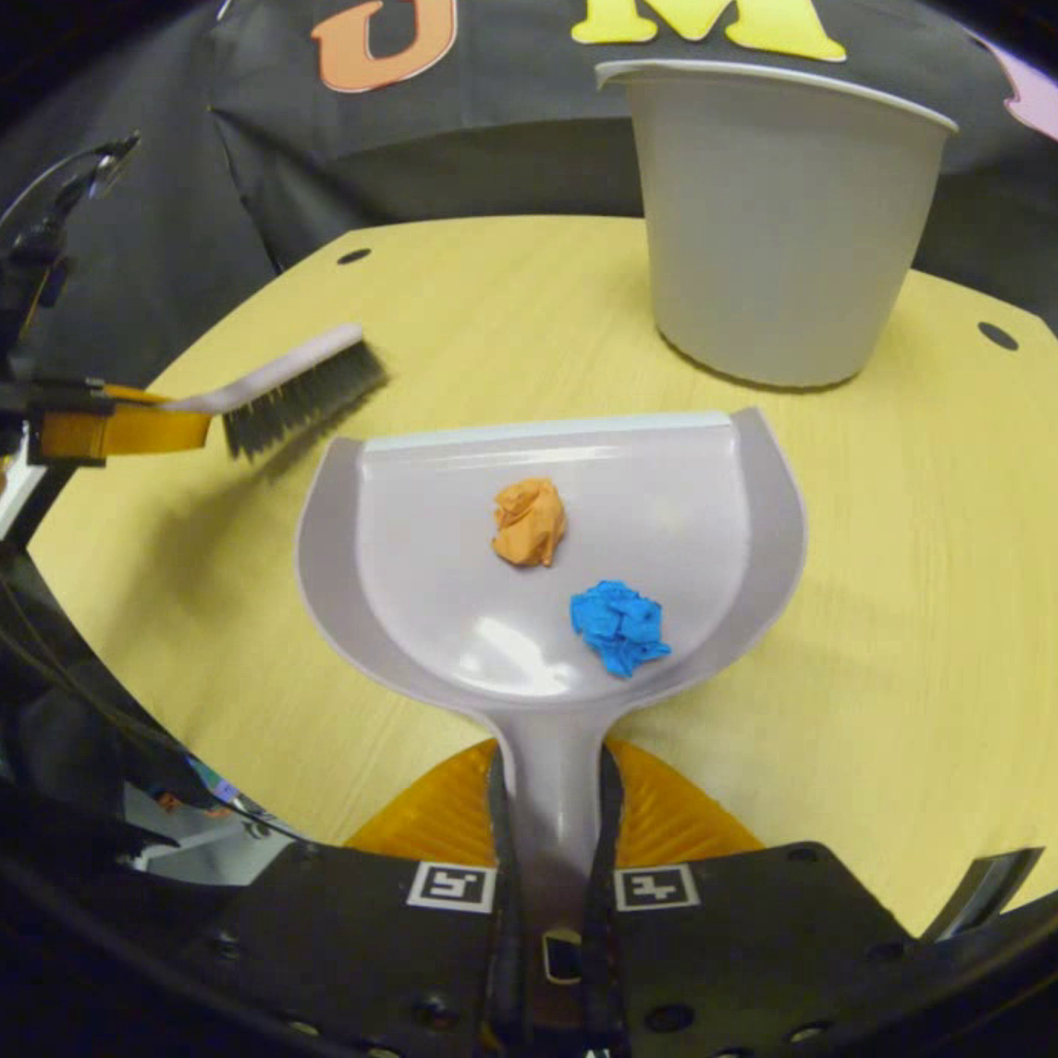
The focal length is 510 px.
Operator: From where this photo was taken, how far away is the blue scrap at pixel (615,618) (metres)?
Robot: Looks like 0.171 metres.
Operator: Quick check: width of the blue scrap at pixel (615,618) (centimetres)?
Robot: It's about 2.8 centimetres across.
